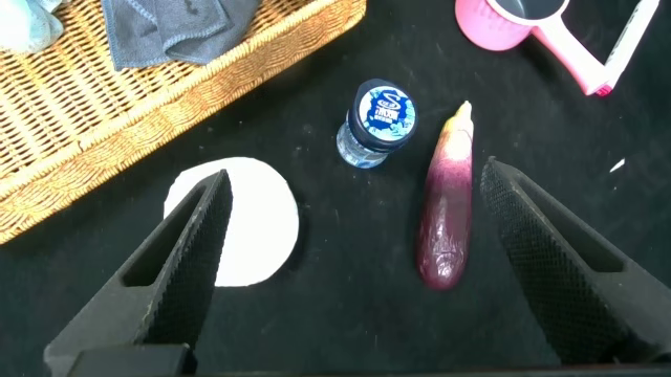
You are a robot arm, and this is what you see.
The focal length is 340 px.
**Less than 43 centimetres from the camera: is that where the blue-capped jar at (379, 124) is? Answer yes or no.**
yes

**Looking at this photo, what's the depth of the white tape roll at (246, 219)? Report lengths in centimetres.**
26.8

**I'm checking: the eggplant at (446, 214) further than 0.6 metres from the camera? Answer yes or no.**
no

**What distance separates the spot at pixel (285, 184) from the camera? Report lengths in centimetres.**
26.5

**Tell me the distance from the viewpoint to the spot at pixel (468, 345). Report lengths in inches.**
11.5

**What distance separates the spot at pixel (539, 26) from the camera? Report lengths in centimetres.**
29.1

